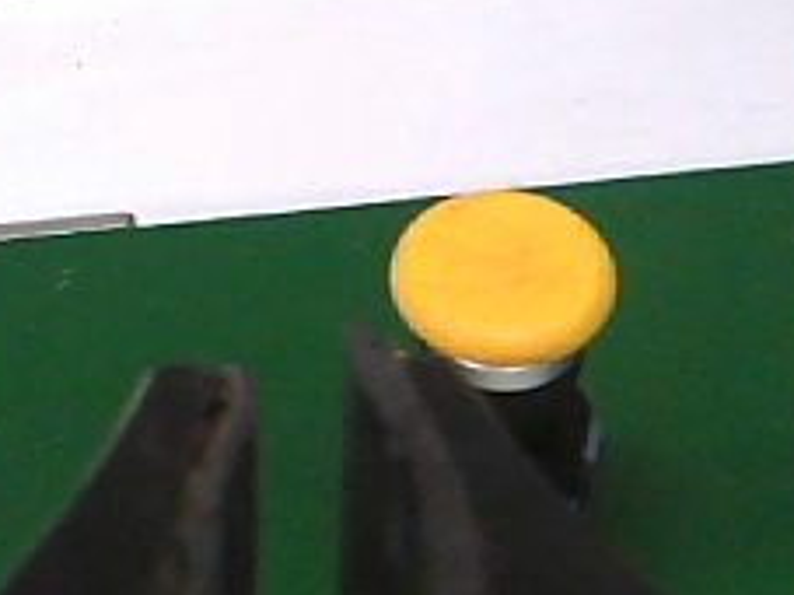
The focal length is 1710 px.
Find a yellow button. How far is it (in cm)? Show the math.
Pixel: (501, 278)
Edges: (393, 278), (613, 278)
Size in the image = 613 - 393 = 220 px
Real size ≈ 3.9 cm
Depth = focal length · real size / size in the image = 1710 · 3.9 / 220 = 30.3 cm
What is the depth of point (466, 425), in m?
0.10
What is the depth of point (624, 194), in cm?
40.7
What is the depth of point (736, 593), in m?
0.33
